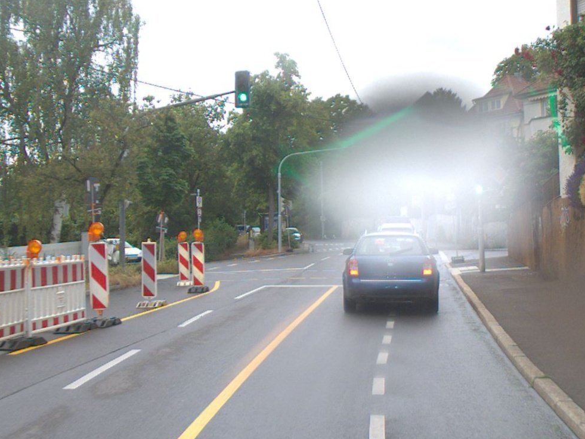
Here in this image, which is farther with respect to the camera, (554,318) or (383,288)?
(383,288)

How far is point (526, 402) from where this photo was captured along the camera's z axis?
8.53m

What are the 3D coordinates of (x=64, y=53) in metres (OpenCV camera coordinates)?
(-8.26, -5.72, 35.24)

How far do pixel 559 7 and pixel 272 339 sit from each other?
12.4 metres

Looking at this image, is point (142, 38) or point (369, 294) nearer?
point (369, 294)

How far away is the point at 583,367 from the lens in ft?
31.8

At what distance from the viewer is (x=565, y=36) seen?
21141 mm

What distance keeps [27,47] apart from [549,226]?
22884 millimetres

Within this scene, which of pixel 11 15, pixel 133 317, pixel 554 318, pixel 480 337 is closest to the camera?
pixel 480 337

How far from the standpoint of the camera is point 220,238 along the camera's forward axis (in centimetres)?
6209

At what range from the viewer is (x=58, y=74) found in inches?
1366

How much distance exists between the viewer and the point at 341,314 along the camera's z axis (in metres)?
17.2

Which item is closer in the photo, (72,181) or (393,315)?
(393,315)

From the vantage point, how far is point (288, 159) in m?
60.2

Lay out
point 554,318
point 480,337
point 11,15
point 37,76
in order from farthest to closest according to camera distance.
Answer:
point 11,15 → point 37,76 → point 554,318 → point 480,337

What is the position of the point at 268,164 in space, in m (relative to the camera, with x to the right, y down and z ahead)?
(-1.51, -3.37, 61.45)

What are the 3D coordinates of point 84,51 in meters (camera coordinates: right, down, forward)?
(-7.67, -5.90, 35.80)

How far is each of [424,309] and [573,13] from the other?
8217mm

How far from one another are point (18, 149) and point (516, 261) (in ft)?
60.0

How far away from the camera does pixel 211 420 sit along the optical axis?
7751 millimetres

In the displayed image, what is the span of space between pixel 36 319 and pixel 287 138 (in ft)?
150

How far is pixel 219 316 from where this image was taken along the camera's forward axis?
16896 mm

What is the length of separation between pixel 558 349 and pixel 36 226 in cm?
2720
